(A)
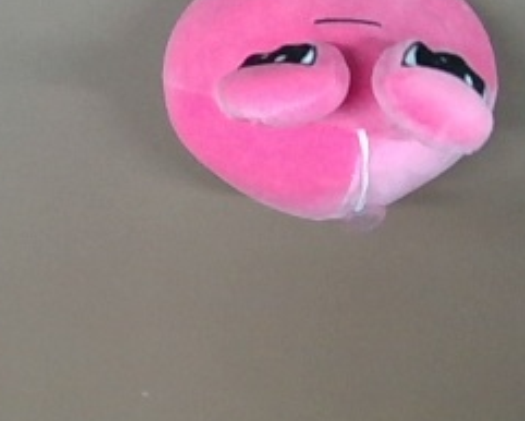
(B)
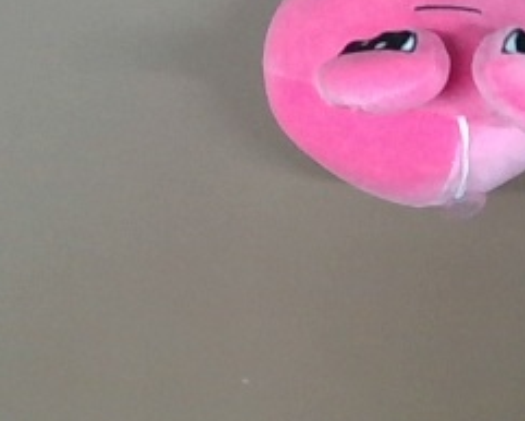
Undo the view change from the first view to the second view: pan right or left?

right

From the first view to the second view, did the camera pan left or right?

left

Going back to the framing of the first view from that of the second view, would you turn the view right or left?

right

